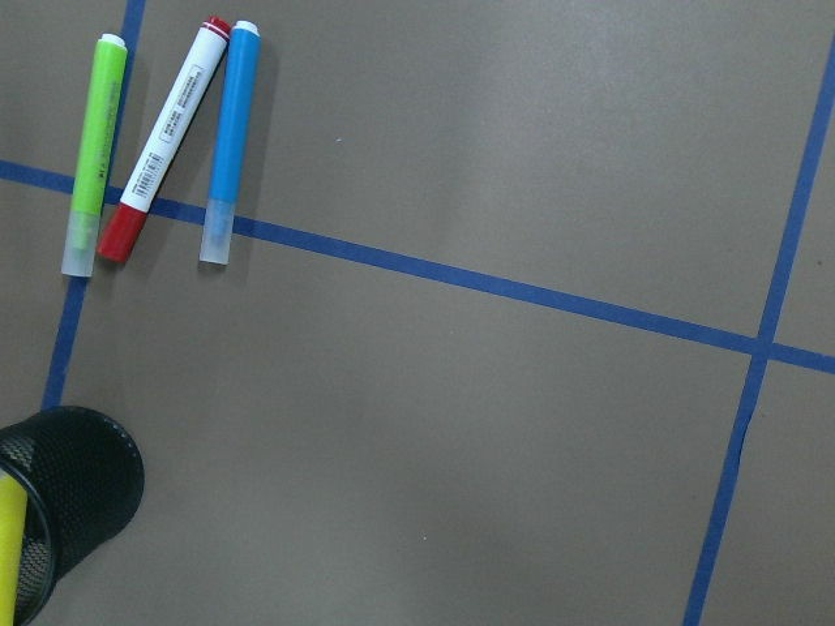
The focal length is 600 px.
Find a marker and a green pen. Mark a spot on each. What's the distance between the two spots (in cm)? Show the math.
Marker: at (125, 224), depth: about 32.9 cm
Green pen: at (111, 52), depth: about 32.4 cm
Offset across the image: about 9.3 cm
Depth offset = 32.9 - 32.4 = 0.5 cm
Straight-line distance = sqrt(offset across the image^2 + depth offset^2) = sqrt(9.3^2 + 0.5^2) = 9.3 cm
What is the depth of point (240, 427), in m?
0.345
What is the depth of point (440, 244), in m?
0.345
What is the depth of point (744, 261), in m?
0.351
